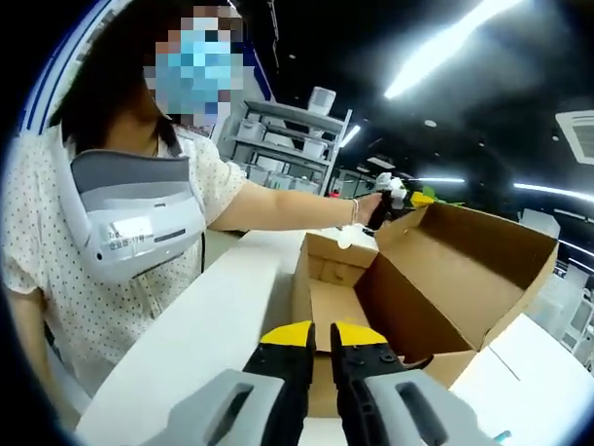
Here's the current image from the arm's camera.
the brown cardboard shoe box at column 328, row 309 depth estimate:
307 mm
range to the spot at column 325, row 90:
2328 mm
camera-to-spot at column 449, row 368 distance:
97 mm
